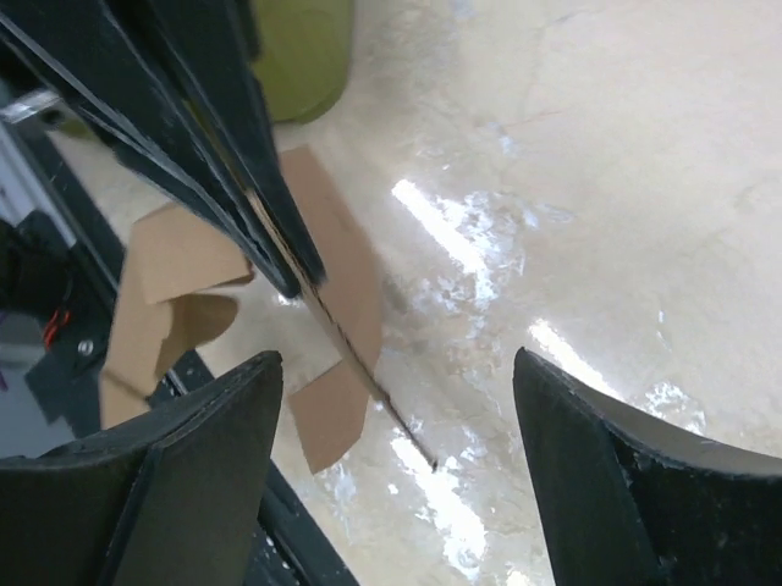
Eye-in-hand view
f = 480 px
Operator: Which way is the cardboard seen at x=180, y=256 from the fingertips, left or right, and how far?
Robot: 4.1 in to the left, more or less.
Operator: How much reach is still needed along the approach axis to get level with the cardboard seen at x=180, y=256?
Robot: 3.1 in in the pointing direction.
